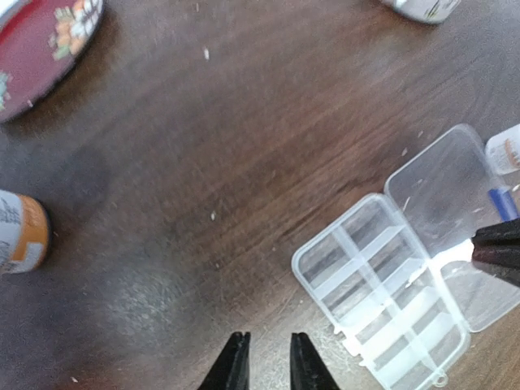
[request] Moving the lid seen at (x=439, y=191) away from the photo's centre by pulling: which side is the puller on, right or left?
[reply] right
[request] Relative to the lid, which way, right or left in the camera view, is the gripper's sideways misalignment?
[reply] left
[request] After a vertical cut through the gripper's center, which piece, left or right, should I keep to get rid of the small white bottle seen at (x=502, y=146)?
[reply] left
